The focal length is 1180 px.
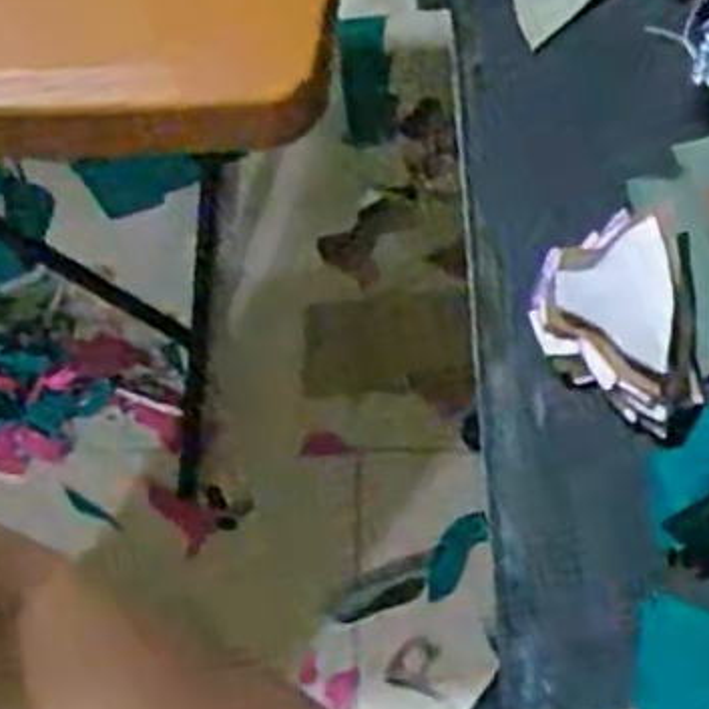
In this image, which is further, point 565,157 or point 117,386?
point 117,386

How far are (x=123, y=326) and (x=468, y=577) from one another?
0.462 m

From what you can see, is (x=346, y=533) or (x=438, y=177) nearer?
(x=346, y=533)

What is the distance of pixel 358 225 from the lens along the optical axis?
1382 mm

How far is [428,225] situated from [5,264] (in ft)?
1.576

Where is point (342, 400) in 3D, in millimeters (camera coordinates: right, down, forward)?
(-13, 51, 1293)

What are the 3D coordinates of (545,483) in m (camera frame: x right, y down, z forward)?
(0.093, 0.062, 0.567)

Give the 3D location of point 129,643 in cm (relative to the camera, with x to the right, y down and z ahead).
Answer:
(-22.4, 28.8, 116.9)

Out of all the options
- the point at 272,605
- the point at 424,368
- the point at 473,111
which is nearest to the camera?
the point at 473,111

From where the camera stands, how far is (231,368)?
4.324 feet

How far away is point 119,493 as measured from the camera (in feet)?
4.003

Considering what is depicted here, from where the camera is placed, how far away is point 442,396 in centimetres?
127.8

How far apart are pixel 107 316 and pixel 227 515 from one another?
258mm

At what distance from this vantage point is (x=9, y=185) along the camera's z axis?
4.455ft

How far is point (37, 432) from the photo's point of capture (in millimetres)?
1252

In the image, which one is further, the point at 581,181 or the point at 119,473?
the point at 119,473

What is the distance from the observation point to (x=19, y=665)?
115.2 centimetres

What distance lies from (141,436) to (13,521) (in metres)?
0.156

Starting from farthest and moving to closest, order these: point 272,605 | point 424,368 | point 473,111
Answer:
point 424,368, point 272,605, point 473,111

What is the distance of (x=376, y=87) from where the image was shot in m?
1.457

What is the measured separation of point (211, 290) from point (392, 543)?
14.76 inches

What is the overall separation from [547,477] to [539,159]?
0.212 meters

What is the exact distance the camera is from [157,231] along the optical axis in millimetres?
1377
